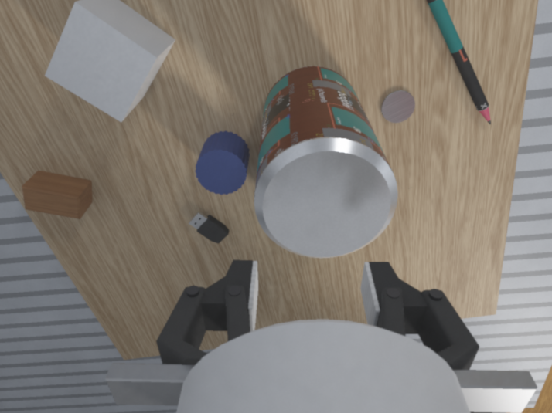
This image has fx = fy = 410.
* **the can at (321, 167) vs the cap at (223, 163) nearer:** The can.
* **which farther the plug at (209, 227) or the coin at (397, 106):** The plug.
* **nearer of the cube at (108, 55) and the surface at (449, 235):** The cube at (108, 55).
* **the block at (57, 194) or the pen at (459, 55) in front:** The pen.
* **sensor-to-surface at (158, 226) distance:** 344 mm.
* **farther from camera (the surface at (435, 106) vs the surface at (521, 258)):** The surface at (521, 258).
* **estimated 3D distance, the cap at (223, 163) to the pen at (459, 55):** 166 mm.
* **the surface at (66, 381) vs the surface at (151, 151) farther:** The surface at (66, 381).
